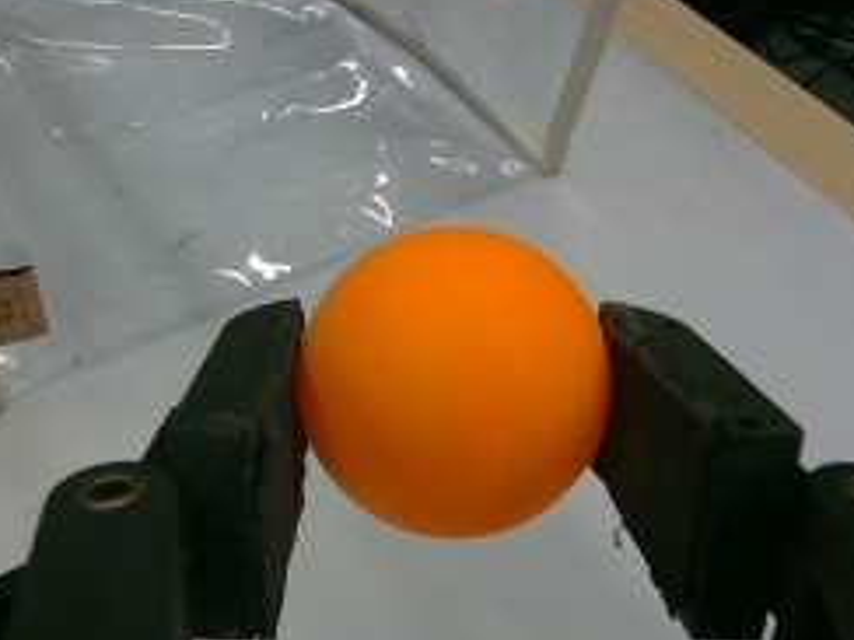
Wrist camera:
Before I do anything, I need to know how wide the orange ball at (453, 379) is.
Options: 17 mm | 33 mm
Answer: 33 mm
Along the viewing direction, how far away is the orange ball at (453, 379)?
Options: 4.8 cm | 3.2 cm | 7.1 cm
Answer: 7.1 cm
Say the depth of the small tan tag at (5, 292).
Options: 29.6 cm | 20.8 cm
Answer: 20.8 cm
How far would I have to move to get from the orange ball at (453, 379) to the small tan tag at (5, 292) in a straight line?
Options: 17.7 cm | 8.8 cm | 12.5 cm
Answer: 17.7 cm
